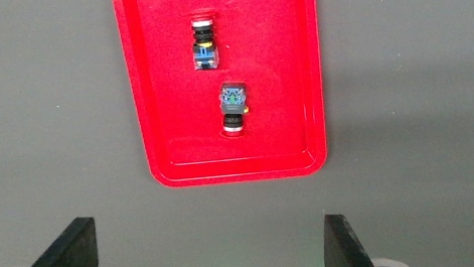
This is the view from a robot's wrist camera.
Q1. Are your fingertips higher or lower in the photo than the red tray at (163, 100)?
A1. lower

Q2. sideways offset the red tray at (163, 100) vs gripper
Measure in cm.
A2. 9.9 cm left

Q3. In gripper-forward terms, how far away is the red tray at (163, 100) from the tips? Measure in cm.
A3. 42.2 cm

